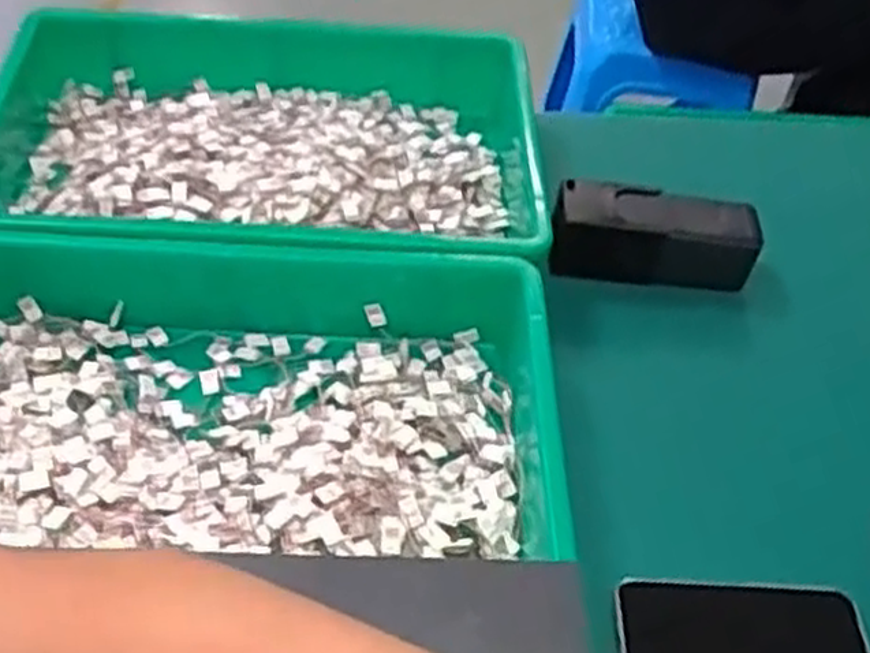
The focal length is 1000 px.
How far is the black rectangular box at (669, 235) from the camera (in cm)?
79.0
